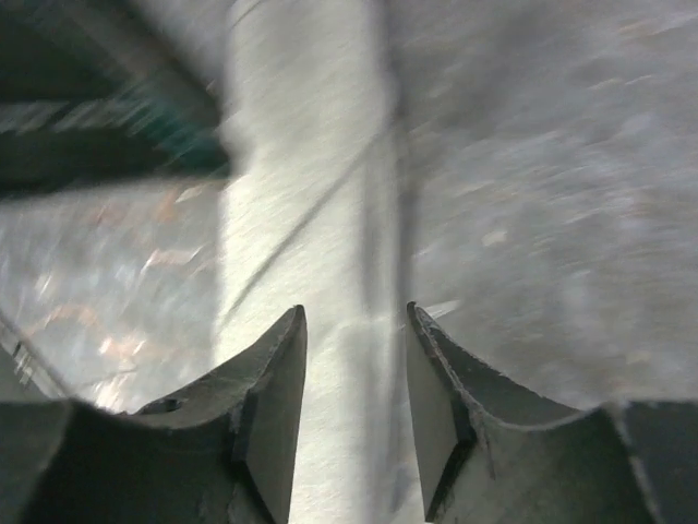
- Is the camera more than 50 centimeters away from the spot at (x=524, y=269)?
- no
- How far is the spot at (x=302, y=252) from where the picture was taken? No need to be exact. Reply in plain English.
- About 24 centimeters from the camera.
- What's the distance between the spot at (x=512, y=61) and the spot at (x=302, y=252)? No need to be exact. Reply in plain English.
- I get 13 centimeters.
- What's the camera's distance to the spot at (x=7, y=99)? No need to be exact. Reply in plain English.
- Its depth is about 11 centimeters.
- distance camera the spot at (x=512, y=61)
No need to be exact. Reply in plain English.
- I'd say 20 centimeters.
